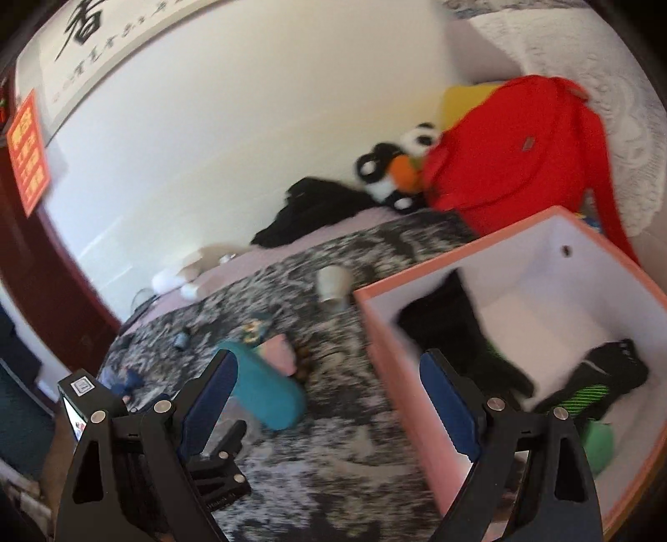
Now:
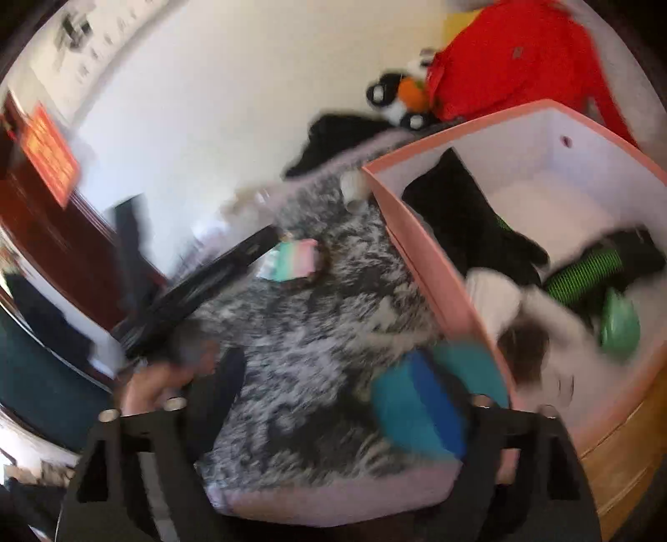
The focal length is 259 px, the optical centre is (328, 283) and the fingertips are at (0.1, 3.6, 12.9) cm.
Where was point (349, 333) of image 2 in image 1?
[322, 459]
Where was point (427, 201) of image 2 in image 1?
[420, 328]
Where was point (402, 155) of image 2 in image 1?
[401, 278]
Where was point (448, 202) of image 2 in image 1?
[442, 330]
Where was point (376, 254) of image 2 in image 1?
[353, 372]
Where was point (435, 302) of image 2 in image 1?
[419, 439]
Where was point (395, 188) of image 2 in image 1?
[389, 313]
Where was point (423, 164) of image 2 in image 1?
[422, 287]
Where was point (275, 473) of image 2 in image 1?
out of view
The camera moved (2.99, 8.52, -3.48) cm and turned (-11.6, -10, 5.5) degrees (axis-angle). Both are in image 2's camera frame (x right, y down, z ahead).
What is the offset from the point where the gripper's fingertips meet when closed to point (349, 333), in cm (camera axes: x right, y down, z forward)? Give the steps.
In image 1: (322, 459)
Lens distortion: too large to triangulate
Depth ≈ 31.3 cm
Right of the camera ≈ 2.7 cm
Down from the camera ≈ 6.2 cm
From the fingertips = (right, down, depth) − fingertips = (2.7, 6.2, 31.3) − (0.1, 3.6, 12.9) = (2.6, 2.6, 18.4) cm
If I closed now, would that point be between the fingertips? no
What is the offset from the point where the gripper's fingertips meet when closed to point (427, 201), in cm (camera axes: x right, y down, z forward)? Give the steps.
In image 1: (420, 328)
Lens distortion: too large to triangulate
Depth ≈ 29.5 cm
Right of the camera ≈ 12.4 cm
Down from the camera ≈ -10.3 cm
From the fingertips = (right, down, depth) − fingertips = (12.4, -10.3, 29.5) − (0.1, 3.6, 12.9) = (12.3, -13.9, 16.6) cm
If I closed now, would that point be between the fingertips? no
